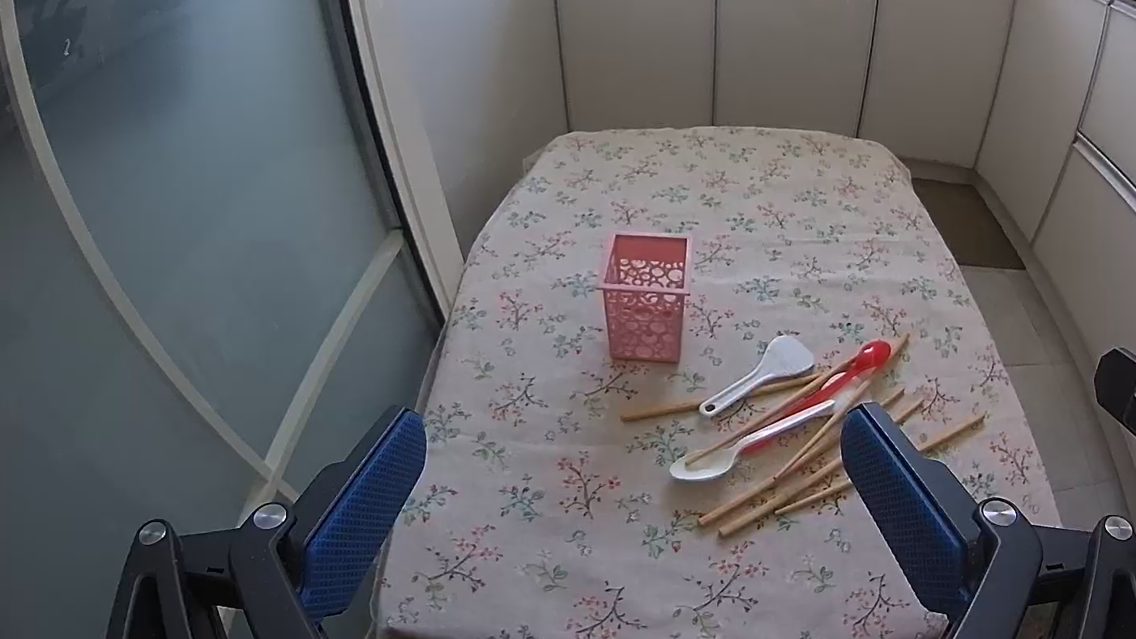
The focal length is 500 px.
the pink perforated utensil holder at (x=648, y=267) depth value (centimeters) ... 48.9
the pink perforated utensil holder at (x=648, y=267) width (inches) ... 2.8
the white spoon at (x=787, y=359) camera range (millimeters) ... 464
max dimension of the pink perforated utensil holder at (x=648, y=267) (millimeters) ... 119
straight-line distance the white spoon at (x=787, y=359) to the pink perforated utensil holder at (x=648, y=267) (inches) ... 6.4
